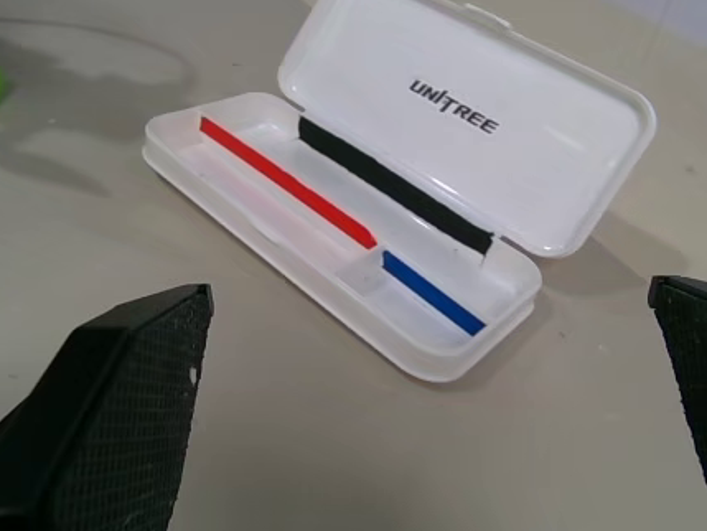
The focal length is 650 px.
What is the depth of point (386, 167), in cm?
33.4
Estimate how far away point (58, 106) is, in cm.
36.4
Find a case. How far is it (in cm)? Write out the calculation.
Pixel: (491, 131)
Opposite edges: (291, 279), (495, 17)
Size in the image = √((495 − 291)² + (279 − 17)²) = 332 px
True size ≈ 16.2 cm
Distance = focal length × true size / size in the image = 650 × 16.2 / 332 = 31.7 cm
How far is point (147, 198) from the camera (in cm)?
31.7
